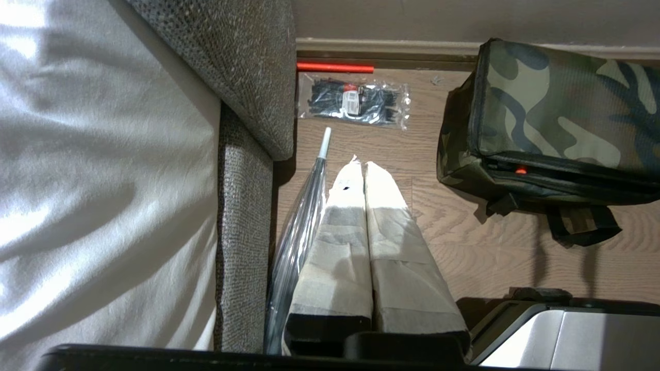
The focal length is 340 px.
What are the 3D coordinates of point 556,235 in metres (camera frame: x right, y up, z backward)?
(0.434, -0.085, -0.631)

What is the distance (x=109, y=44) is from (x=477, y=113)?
1.613 ft

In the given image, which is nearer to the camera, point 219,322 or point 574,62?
point 219,322

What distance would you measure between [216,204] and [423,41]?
0.529 metres

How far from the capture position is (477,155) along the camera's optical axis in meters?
0.518

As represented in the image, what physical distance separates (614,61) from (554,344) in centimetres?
42.9

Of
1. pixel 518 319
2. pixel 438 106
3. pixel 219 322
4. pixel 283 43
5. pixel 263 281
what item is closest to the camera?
pixel 219 322

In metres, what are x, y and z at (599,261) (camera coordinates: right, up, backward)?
(0.515, -0.134, -0.627)

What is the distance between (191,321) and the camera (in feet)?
0.863

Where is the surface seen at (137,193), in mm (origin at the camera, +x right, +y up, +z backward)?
(-112, -2, -199)

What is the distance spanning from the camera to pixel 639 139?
0.487 meters

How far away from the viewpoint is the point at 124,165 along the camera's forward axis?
0.188 meters

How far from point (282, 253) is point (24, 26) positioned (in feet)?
1.680

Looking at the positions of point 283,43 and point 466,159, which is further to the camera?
point 466,159

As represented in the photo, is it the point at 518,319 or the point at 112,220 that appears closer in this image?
the point at 112,220

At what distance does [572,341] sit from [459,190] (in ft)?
1.082

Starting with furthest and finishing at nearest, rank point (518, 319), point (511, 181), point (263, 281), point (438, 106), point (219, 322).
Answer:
point (438, 106), point (511, 181), point (263, 281), point (518, 319), point (219, 322)

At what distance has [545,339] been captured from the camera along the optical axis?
379 mm

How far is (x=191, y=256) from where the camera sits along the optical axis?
26.1cm

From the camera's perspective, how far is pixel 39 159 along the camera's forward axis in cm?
14.4

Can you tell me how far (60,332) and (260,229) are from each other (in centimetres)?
30.2

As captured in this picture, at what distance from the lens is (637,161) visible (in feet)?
1.590

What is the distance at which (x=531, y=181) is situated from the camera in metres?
0.516
